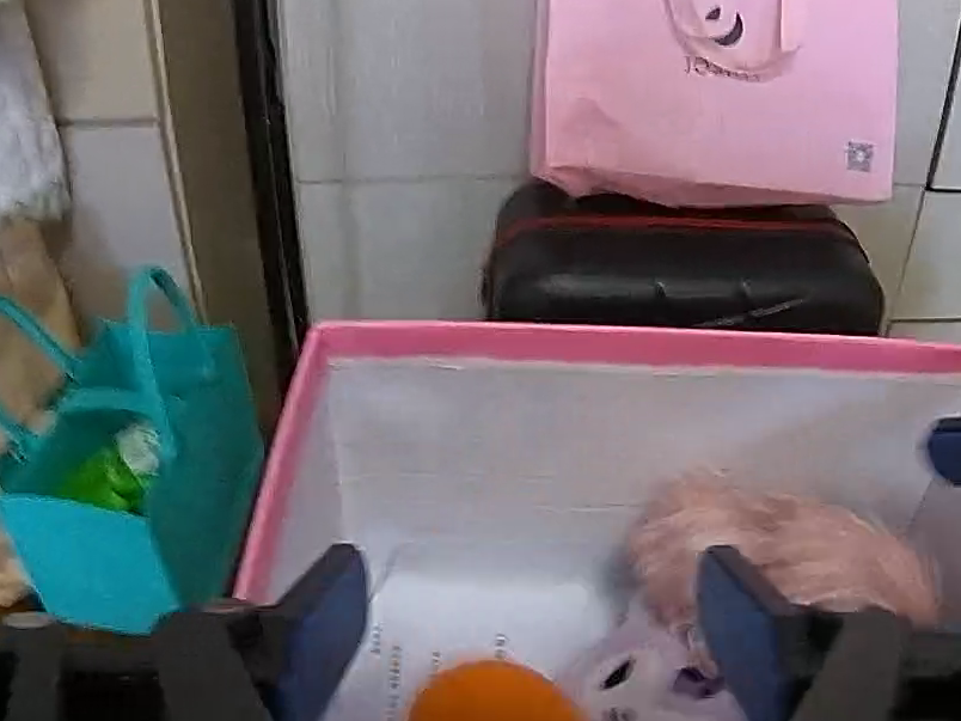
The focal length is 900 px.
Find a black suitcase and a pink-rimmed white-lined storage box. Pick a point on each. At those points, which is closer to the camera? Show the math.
Black suitcase: pixel (604, 256), depth ≈ 76.3 cm
Pink-rimmed white-lined storage box: pixel (490, 462), depth ≈ 27.0 cm
Compare the depths: 27.0 < 76.3
Closer to the camera: pink-rimmed white-lined storage box
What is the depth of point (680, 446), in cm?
26.6
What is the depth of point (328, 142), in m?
0.875
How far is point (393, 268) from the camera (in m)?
0.967
